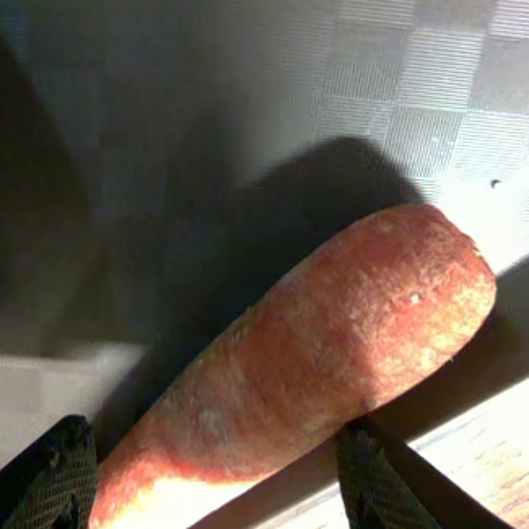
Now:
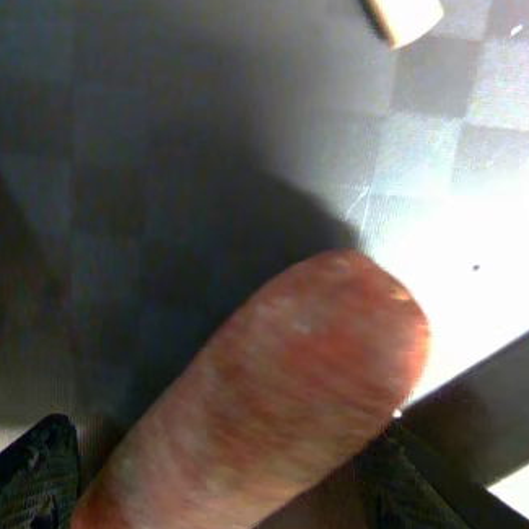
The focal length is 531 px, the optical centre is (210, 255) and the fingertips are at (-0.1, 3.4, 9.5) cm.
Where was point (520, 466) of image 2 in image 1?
[517, 381]
